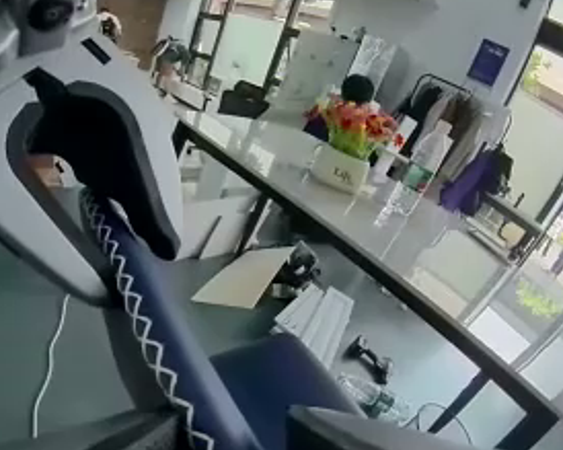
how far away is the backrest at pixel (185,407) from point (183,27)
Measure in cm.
744.0 cm
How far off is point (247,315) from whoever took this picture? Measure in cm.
128.4 cm
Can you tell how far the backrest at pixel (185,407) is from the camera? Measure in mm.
92 mm
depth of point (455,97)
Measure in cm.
288.9 cm
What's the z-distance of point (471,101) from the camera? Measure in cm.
283.4 cm
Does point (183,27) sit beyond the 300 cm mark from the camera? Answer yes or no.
Yes
